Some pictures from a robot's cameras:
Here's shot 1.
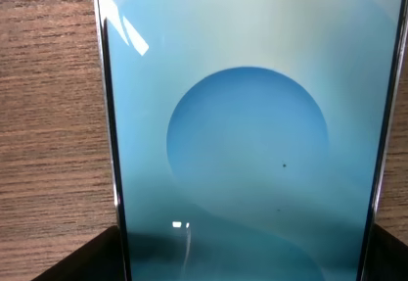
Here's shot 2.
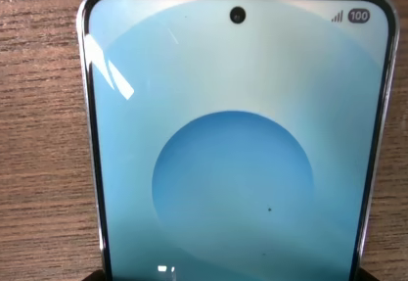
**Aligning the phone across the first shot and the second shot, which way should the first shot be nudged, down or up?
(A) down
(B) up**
A

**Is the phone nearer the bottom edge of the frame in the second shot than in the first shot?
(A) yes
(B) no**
A

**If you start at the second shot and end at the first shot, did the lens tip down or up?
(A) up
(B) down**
B

